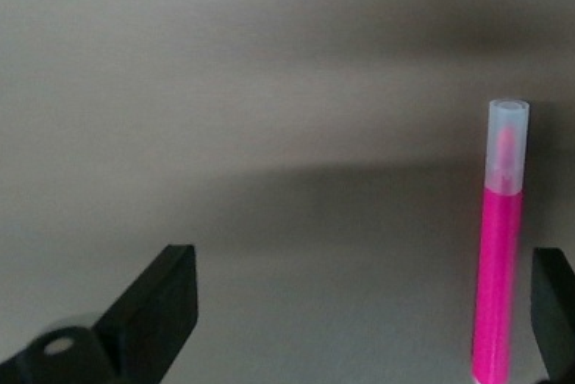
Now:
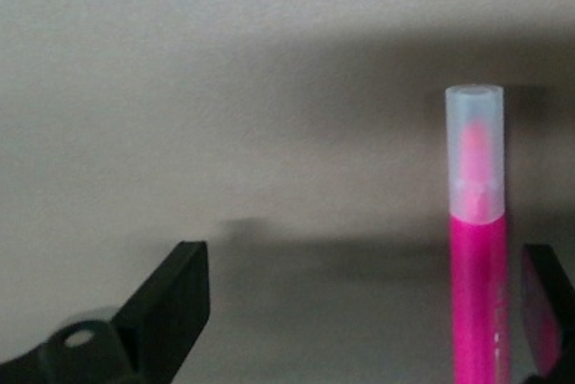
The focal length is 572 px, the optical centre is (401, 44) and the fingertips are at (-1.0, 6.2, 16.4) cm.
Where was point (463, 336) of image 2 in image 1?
[487, 294]
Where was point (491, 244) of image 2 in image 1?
[513, 209]
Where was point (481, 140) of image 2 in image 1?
[513, 140]
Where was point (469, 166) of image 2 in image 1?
[503, 157]
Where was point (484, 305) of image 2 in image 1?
[504, 260]
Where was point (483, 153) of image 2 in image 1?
[513, 149]
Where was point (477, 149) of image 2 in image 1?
[509, 145]
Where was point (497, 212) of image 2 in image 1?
[519, 187]
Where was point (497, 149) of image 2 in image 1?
[523, 145]
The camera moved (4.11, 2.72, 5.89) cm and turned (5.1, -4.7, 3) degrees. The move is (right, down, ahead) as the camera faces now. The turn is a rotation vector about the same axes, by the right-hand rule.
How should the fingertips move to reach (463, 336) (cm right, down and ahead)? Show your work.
Match in image 1: (487, 294)
Lens distortion: small
Corrected for the turn = (487, 294) rotated by (-5.1, 4.7, -3) degrees = (556, 356)
Shift in x = 556 - 463 = 93 px
Pixels from centre = 556 - 401 = 155 px
Depth = (focal length * move right - pixels from centre * move ahead) / shift = (572 * 4.11 - 155 * 5.89) / 93 = (2350.92 - 912.95) / 93 = 1437.97 / 93 = 15.5 cm
Right of the camera = (x - centre x) * depth / focal length = (463 - 401) * 15.5 / 572 = 1.7 cm
Down from the camera = (y - centre y) * depth / focal length = (336 - 44) * 15.5 / 572 = 7.9 cm
Offset = (right, down, depth) - fingertips = (1.7, 7.9, 15.5) - (-1.0, 6.2, 16.4) = (2.7, 1.7, -0.9) cm
Would the fingertips close on that exact spot? maybe
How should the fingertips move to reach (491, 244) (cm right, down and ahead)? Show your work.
Match in image 1: (513, 209)
Lens distortion: small
Corrected for the turn = (513, 209) rotated by (-5.1, 4.7, -3) degrees = (577, 262)
Shift in x = 577 - 491 = 86 px
Pixels from centre = 577 - 401 = 176 px
Depth = (focal length * move right - pixels from centre * move ahead) / shift = (572 * 4.11 - 176 * 5.89) / 86 = (2350.92 - 1036.64) / 86 = 1314.28 / 86 = 15.3 cm
Right of the camera = (x - centre x) * depth / focal length = (491 - 401) * 15.3 / 572 = 2.4 cm
Down from the camera = (y - centre y) * depth / focal length = (244 - 44) * 15.3 / 572 = 5.3 cm
Offset = (right, down, depth) - fingertips = (2.4, 5.3, 15.3) - (-1.0, 6.2, 16.4) = (3.4, -0.9, -1.1) cm
Would the fingertips close on that exact spot? maybe
